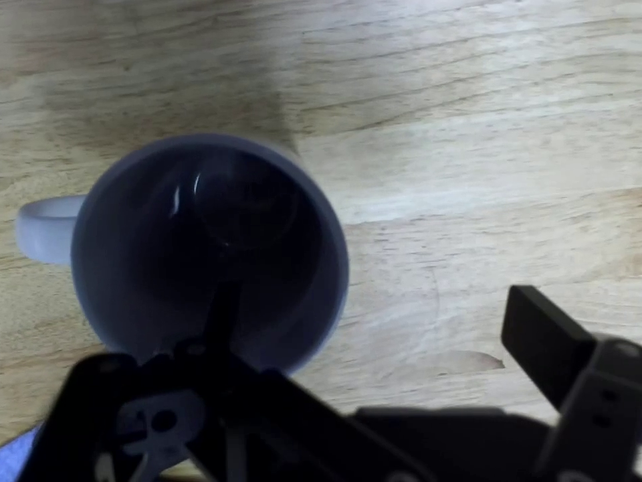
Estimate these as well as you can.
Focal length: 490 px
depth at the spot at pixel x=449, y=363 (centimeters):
30.5
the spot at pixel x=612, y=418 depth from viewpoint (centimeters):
9.0
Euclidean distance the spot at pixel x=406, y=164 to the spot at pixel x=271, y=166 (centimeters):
7.2
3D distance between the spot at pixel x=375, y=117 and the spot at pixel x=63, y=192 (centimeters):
17.5
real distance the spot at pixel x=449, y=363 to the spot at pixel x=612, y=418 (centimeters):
22.1
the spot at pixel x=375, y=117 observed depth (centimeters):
26.0
